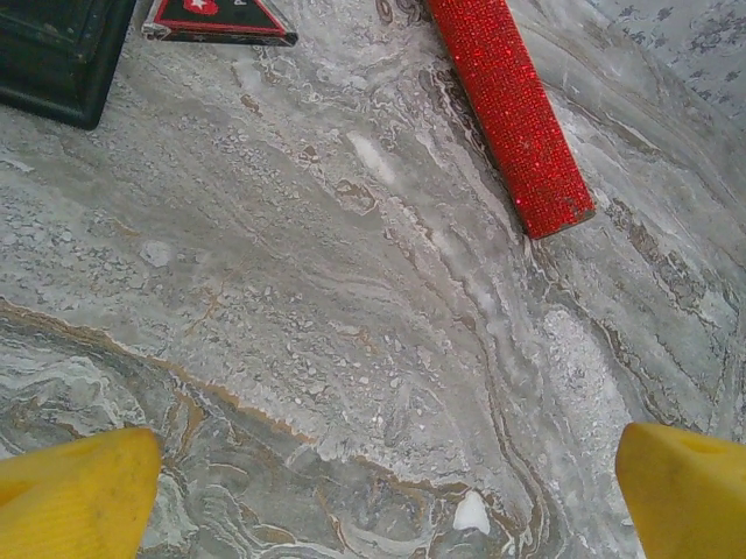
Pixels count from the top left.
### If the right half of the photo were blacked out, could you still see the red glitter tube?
no

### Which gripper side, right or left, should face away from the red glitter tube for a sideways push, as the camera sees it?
left

